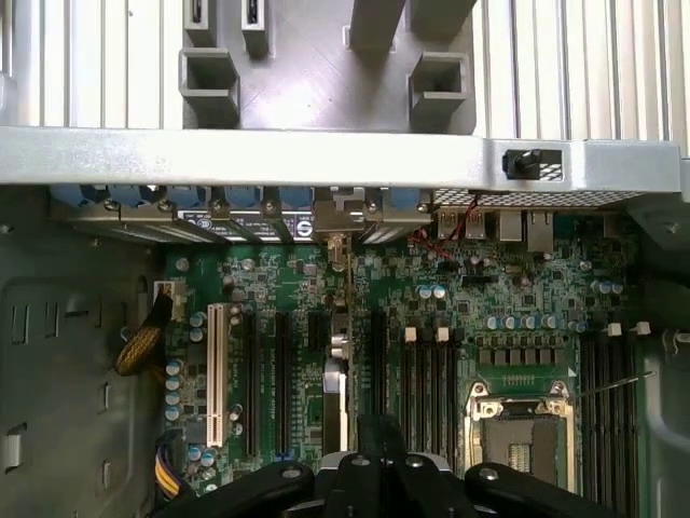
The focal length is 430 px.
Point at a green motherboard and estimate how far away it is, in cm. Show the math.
Position in the image: (490, 323)
Edges: (167, 355), (579, 353)
Span in the image = sqrt((579 - 167)^2 + (355 - 353)^2) = 412 px
Real span: about 27.4 cm
Distance = focal length * real span / span in the image = 430 * 27.4 / 412 = 28.6 cm
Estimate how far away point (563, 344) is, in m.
0.288
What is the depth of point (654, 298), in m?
0.281
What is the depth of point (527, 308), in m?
0.287
